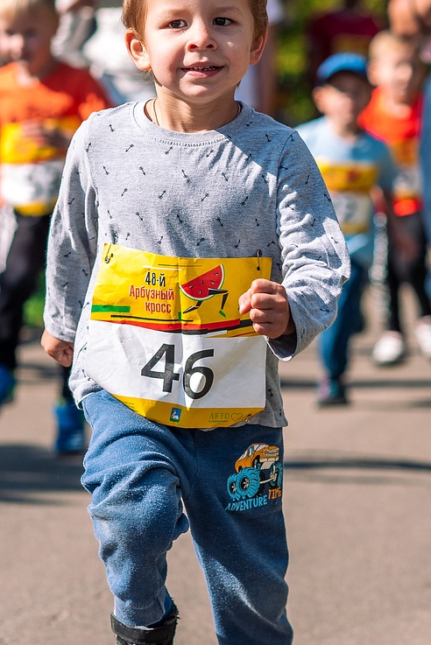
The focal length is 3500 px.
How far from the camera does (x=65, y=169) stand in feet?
22.8

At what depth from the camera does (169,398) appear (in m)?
6.66

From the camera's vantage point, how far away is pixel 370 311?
26143mm

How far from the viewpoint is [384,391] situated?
18.0 m

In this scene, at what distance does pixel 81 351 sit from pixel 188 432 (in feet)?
1.00

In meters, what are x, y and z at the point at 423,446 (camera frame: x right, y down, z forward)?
(0.88, 0.53, 14.86)

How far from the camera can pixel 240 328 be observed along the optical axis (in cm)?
671

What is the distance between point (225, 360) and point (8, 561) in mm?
4140

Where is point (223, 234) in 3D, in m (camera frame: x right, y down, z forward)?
(0.02, -0.17, 6.68)

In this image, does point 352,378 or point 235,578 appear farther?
point 352,378

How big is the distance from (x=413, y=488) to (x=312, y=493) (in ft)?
1.52

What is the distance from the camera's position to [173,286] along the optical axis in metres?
6.68

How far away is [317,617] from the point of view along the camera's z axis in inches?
385

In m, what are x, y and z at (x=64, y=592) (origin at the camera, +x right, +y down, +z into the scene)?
(-0.43, 0.78, 10.05)

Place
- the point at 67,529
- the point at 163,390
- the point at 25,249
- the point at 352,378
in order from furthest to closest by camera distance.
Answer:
the point at 352,378 > the point at 25,249 > the point at 67,529 > the point at 163,390

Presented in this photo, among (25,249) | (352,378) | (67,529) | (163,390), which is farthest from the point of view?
(352,378)

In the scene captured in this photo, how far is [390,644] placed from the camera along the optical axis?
933cm

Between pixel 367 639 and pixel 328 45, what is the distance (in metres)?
18.4

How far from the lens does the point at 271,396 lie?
22.5ft

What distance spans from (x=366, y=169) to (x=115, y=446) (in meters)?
9.79

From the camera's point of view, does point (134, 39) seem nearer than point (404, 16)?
Yes

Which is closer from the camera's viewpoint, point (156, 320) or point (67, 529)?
point (156, 320)

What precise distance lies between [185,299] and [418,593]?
3801 mm
